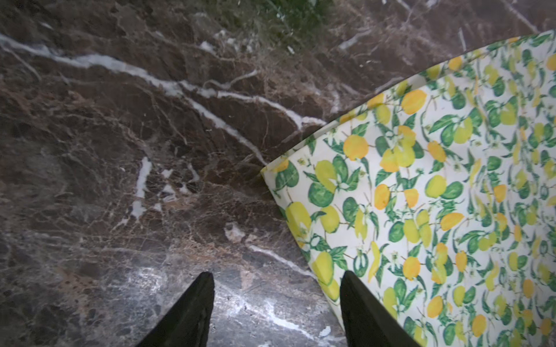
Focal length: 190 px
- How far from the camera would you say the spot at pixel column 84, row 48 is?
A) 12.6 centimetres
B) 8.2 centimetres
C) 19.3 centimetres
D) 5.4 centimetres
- A
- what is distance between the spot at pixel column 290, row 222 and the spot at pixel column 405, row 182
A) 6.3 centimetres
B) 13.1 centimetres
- B
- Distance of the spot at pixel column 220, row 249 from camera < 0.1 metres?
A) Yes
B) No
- B
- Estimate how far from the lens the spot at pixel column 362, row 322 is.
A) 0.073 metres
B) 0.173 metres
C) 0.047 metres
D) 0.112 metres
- A
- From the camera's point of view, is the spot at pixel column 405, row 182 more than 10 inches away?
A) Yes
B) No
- B
